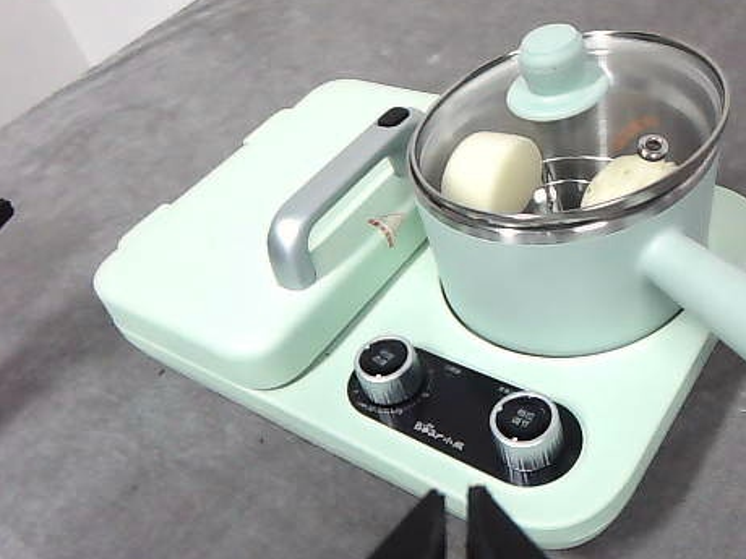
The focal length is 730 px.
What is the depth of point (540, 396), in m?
0.34
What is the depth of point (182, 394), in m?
0.49
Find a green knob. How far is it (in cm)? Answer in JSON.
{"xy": [550, 70], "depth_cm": 32.7}
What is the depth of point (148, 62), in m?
0.87
